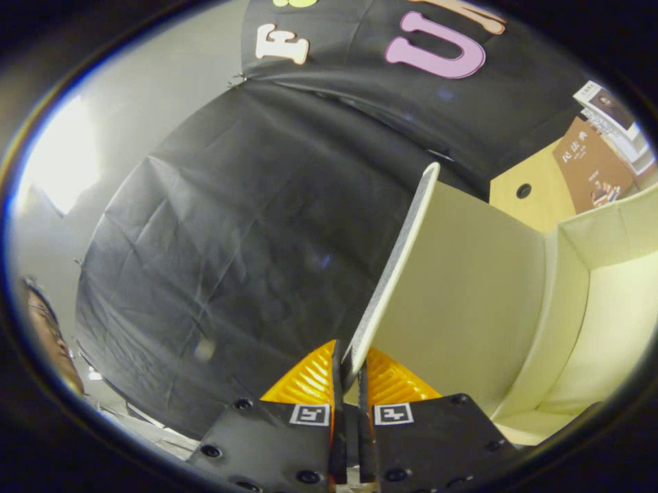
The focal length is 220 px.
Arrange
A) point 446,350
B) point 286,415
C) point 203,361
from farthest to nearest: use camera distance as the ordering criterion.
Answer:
1. point 203,361
2. point 446,350
3. point 286,415

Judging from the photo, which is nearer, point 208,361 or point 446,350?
point 446,350

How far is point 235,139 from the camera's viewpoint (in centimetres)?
69.8

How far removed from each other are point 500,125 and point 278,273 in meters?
0.924

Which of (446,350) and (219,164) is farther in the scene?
(219,164)

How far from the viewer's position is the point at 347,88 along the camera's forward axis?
2.288 ft

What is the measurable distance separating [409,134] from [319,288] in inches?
29.08

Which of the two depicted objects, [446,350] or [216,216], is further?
[216,216]

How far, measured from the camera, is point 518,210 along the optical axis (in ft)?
1.438

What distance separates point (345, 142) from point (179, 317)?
2.820 feet

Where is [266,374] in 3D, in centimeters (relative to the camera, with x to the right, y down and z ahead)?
(-18.7, 40.5, 51.8)

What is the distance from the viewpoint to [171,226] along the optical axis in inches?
23.37

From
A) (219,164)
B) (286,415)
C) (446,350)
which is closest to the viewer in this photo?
(286,415)

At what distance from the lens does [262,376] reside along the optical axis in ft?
1.690

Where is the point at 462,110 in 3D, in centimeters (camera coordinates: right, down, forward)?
(44.7, -56.3, 54.4)

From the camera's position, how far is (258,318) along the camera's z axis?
56.1 centimetres

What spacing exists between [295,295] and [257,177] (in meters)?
0.433

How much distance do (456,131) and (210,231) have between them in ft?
3.055

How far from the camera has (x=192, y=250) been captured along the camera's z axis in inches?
23.12

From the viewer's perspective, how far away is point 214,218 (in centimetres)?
61.8

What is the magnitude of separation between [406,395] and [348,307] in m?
0.533

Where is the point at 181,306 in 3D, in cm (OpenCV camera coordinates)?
(-44.0, 19.4, 53.9)

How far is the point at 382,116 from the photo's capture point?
734 mm
